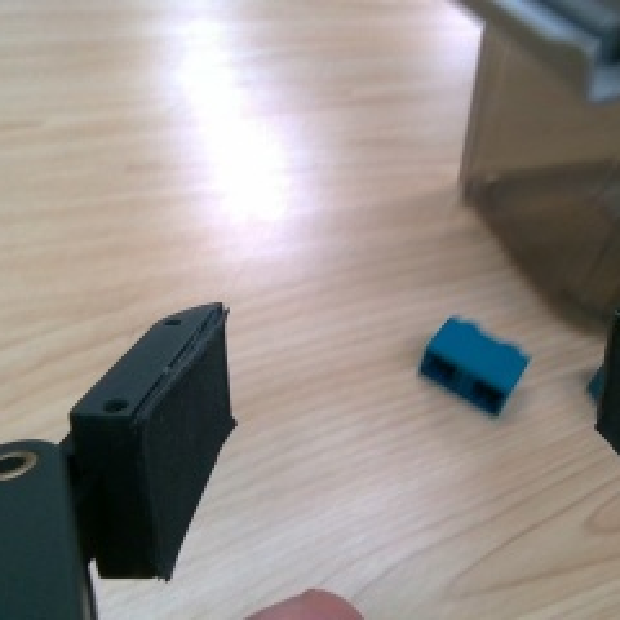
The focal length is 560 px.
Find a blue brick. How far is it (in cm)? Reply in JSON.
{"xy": [474, 362], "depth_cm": 18.7}
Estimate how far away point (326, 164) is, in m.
0.291
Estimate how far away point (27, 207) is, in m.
0.238
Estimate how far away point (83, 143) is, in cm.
27.8
